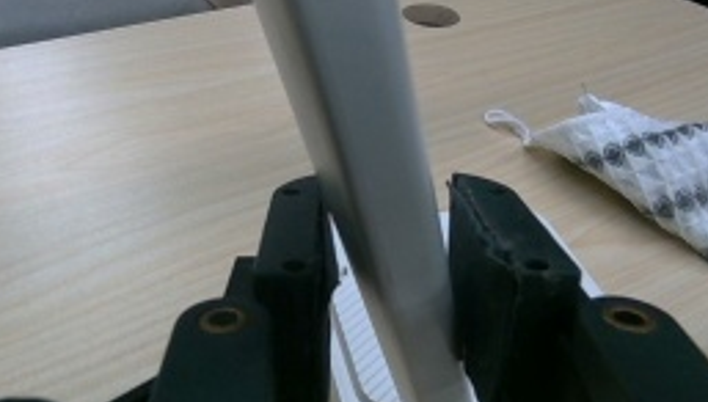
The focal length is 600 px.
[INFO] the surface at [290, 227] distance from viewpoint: 3.5 inches.
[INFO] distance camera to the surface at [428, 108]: 15.3 inches.
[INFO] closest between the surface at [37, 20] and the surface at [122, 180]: The surface at [122, 180].
